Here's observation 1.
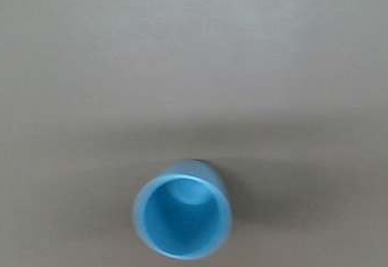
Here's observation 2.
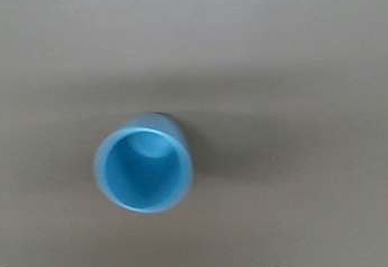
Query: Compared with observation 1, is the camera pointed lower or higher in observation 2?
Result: lower
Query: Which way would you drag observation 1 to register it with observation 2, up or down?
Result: up
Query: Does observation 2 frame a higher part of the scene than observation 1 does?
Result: no
